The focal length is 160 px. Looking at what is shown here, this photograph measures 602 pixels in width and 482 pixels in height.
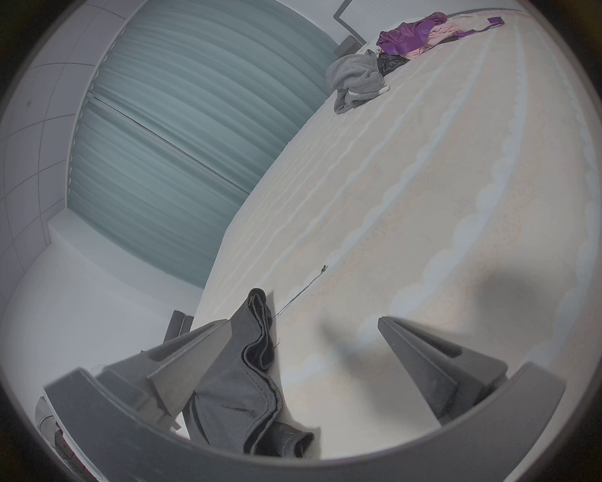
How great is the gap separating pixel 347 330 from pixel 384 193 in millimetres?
124

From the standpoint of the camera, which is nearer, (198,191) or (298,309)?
(298,309)

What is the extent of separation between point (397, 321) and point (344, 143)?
29.7 centimetres

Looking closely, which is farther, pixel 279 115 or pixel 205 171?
pixel 205 171

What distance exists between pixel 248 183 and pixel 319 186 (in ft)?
4.617

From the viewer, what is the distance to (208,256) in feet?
6.012

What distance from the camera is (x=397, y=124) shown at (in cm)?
16.9

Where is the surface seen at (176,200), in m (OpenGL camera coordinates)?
(-1.272, 0.422, -1.396)

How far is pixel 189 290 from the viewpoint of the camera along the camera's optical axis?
77.62 inches

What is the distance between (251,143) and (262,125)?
179mm

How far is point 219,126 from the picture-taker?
1.143 metres

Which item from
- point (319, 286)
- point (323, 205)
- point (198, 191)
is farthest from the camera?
point (198, 191)

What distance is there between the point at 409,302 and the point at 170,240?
2.206 metres

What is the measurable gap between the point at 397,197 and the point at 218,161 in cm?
160.7

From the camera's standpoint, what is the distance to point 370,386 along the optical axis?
0.072 m

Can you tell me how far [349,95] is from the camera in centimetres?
31.5

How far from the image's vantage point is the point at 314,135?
0.510 meters

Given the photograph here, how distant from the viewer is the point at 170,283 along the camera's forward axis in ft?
5.972

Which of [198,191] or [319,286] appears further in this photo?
[198,191]

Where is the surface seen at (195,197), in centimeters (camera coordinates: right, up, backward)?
(-106.3, 43.8, -143.3)

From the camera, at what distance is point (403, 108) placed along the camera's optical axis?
0.173 metres

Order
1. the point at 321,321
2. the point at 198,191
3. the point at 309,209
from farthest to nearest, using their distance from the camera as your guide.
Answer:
1. the point at 198,191
2. the point at 309,209
3. the point at 321,321

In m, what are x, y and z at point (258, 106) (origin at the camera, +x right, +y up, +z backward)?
(-0.357, 1.146, -1.118)
